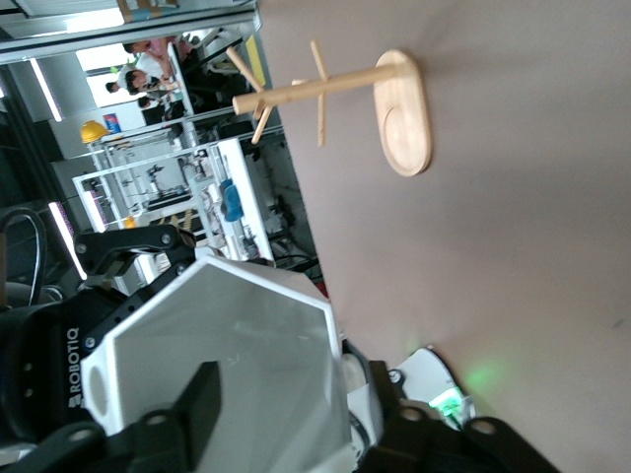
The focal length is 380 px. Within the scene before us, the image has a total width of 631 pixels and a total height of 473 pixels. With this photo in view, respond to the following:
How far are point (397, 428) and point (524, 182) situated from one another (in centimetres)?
48.4

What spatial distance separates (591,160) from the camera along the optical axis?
1.356ft

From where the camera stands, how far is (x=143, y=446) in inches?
3.82

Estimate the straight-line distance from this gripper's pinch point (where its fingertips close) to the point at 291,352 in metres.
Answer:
0.020

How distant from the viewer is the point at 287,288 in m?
0.161

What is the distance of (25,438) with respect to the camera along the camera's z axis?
185mm

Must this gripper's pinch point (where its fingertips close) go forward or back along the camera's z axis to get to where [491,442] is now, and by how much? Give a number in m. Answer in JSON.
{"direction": "back", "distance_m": 0.066}

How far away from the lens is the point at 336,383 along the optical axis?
0.164 m

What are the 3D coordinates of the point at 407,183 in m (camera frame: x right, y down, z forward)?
(0.176, -0.107, 0.751)

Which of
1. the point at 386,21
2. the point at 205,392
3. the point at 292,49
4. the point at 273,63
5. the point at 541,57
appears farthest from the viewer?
the point at 273,63

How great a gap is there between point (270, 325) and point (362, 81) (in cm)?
56.0

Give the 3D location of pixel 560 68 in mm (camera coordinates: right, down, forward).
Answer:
(264, -185, 412)

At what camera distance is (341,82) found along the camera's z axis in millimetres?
621

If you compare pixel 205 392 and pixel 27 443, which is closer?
pixel 205 392

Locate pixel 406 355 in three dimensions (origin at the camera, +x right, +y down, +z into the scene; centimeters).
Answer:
(23.6, 31.2, 101.3)

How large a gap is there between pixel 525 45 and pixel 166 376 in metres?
0.500

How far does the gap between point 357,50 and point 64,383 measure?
75.0cm

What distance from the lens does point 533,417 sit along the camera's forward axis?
631mm

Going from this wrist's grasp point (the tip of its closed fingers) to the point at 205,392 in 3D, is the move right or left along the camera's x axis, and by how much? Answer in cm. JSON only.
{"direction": "left", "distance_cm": 2.9}

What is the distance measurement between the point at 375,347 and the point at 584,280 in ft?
2.673

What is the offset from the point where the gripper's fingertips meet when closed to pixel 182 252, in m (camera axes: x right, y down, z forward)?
(-0.070, -0.051, 0.065)

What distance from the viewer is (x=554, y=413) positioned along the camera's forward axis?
585mm

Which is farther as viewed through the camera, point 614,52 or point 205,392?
point 614,52

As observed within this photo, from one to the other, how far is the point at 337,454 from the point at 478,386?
70.7 cm

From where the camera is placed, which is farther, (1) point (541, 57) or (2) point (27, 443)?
(1) point (541, 57)

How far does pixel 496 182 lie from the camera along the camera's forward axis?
0.545 m

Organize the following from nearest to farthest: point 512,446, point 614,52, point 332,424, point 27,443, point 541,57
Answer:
point 512,446 < point 332,424 < point 27,443 < point 614,52 < point 541,57
